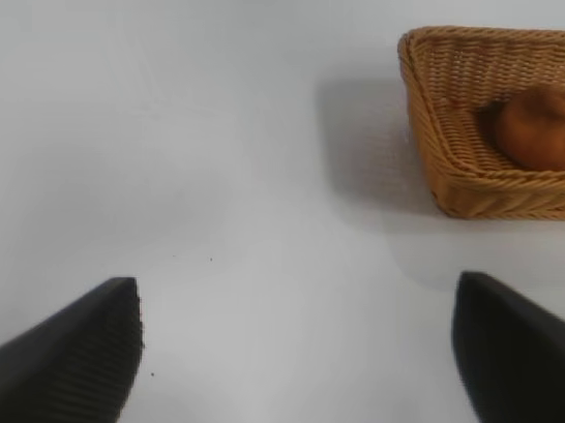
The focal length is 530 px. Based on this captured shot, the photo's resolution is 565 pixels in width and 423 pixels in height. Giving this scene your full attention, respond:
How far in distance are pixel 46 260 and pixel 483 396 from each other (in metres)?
0.381

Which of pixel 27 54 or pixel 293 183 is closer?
pixel 293 183

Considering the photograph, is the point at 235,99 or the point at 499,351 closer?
the point at 499,351

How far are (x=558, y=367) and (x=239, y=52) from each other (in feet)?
1.819

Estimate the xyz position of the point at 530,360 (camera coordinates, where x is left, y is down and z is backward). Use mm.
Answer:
(-42, 25, -90)

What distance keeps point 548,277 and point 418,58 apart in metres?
0.226

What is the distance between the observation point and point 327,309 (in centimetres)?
40.6

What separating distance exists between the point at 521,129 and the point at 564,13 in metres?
0.295

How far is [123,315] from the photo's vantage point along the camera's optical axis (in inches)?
4.50

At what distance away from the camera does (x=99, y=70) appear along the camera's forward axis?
556mm

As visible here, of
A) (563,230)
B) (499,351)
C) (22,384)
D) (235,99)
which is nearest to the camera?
(22,384)

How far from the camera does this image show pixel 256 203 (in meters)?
0.464

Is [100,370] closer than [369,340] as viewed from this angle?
Yes

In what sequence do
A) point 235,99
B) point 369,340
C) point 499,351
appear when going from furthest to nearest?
point 235,99, point 369,340, point 499,351

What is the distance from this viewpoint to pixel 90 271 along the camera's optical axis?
1.361 ft

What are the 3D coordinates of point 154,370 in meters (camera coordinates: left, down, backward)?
(0.086, 0.108, -0.371)

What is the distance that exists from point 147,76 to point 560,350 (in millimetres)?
532

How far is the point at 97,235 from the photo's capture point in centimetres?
43.5

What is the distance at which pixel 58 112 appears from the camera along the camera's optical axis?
0.516 m

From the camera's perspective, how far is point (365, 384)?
0.373 metres

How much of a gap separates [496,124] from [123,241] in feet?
1.214

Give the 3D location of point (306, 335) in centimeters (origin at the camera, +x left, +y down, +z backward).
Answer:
(-1.8, 9.1, -39.2)

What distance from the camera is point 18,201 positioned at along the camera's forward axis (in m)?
0.451
